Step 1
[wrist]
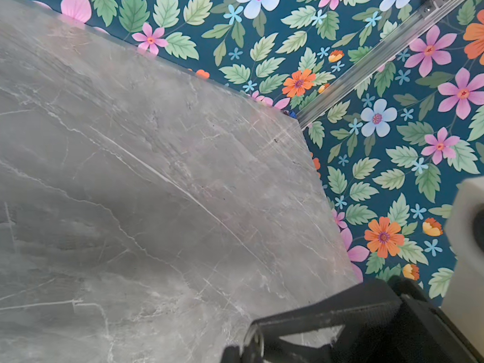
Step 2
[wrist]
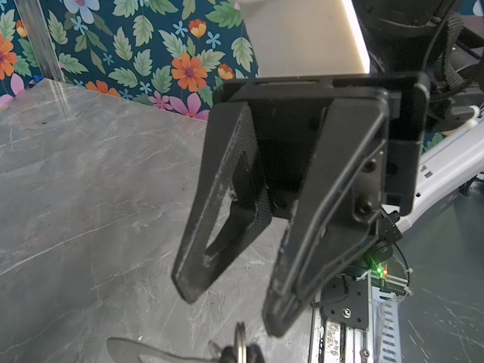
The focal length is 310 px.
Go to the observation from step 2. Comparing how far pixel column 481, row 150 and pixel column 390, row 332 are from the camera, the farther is pixel column 390, row 332.
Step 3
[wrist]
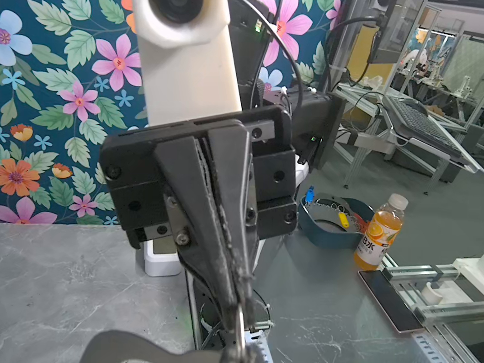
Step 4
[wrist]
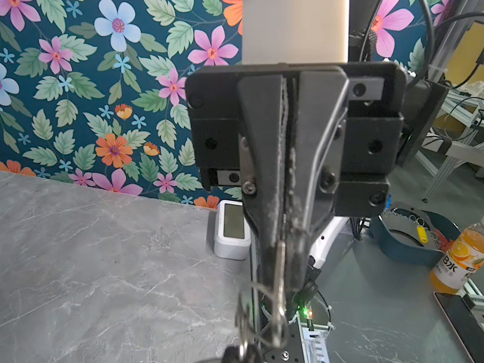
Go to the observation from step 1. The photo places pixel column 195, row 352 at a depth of 360 mm.
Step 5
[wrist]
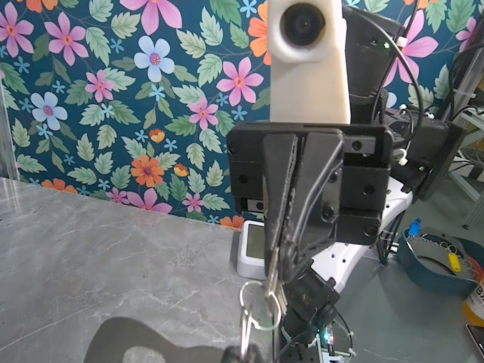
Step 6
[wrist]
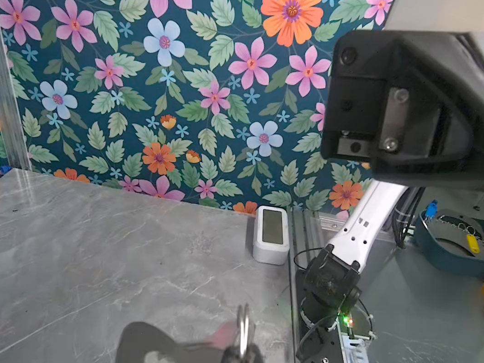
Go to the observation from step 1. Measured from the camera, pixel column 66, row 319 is 292 mm away.
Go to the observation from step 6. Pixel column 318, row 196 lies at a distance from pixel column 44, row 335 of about 642 mm.
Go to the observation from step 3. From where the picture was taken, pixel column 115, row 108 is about 648 mm away.
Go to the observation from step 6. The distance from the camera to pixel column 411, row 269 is 719 mm.
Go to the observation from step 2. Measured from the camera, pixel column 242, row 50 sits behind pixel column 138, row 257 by 171 mm.
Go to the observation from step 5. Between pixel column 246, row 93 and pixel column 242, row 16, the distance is 145 mm.
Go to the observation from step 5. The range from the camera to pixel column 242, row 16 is 622 mm.
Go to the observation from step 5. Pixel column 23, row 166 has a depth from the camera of 831 mm.
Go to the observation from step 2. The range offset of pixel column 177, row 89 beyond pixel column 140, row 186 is 185 mm.
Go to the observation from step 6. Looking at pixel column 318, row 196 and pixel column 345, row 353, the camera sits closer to pixel column 345, row 353.
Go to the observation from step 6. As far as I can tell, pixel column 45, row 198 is 707 mm from the camera.
